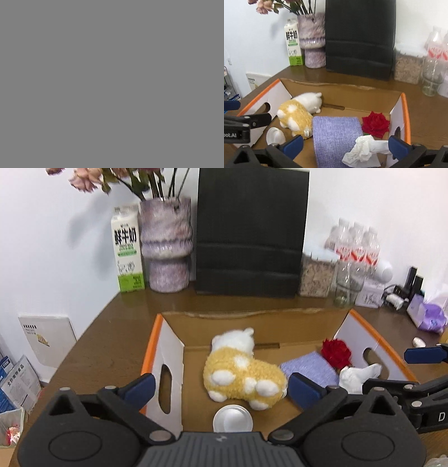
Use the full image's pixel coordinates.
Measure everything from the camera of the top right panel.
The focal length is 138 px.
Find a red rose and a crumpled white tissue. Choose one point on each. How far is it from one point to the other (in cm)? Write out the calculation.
Red rose: pixel (376, 124), depth: about 26.9 cm
Crumpled white tissue: pixel (364, 152), depth: about 21.1 cm
Gap across the image: about 4.8 cm
Depth gap = 26.9 - 21.1 = 5.8 cm
Straight-line distance = sqrt(gap across the image^2 + depth gap^2) = sqrt(4.8^2 + 5.8^2) = 7.5 cm
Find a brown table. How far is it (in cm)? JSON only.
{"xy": [438, 127], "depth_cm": 28.9}
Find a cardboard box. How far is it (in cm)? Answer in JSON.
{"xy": [404, 110], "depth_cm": 23.8}
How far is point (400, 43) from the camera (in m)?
0.466
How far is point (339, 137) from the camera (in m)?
0.247
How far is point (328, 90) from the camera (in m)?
0.335
